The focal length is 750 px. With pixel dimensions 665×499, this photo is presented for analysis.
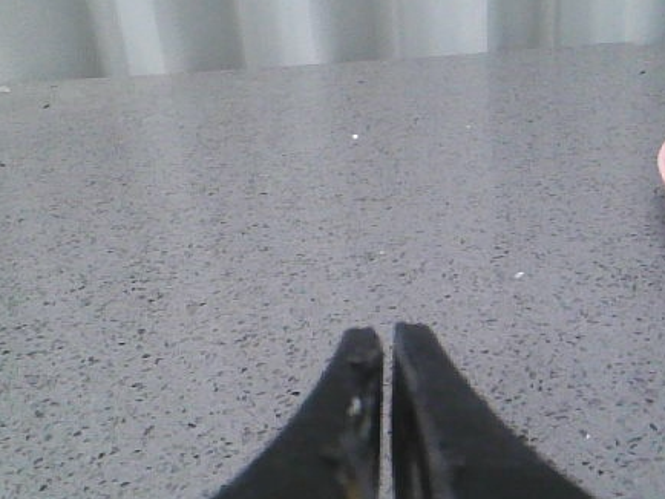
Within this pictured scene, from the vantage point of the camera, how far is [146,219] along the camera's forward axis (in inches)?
15.52

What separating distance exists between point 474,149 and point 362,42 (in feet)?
0.933

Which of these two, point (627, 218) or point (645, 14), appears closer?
point (627, 218)

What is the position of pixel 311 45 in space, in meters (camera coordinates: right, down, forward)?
(-0.019, -0.188, 0.688)

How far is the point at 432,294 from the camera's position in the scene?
0.991ft

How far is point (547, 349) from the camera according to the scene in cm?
26.3

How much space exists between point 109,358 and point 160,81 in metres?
0.424

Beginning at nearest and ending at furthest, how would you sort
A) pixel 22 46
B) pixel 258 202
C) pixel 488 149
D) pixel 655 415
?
pixel 655 415
pixel 258 202
pixel 488 149
pixel 22 46

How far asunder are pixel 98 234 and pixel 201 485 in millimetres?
194

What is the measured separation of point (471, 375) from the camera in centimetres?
25.4

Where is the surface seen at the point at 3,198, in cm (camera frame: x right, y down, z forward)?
(-18.5, -3.0, 44.1)

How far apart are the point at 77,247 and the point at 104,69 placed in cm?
38.6

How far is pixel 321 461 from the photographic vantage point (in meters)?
0.077

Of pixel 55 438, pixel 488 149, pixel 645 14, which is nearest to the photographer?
pixel 55 438

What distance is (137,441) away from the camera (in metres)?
0.244

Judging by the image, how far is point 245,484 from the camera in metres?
0.072

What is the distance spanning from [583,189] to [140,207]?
0.233m

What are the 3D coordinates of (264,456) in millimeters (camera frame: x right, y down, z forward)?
(-7, 21, 78)

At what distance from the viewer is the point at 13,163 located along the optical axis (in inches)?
19.50

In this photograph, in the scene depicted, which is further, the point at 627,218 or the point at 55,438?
the point at 627,218

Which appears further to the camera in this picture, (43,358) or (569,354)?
(43,358)

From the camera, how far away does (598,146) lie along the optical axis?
16.89 inches

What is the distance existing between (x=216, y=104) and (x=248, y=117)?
0.049 metres
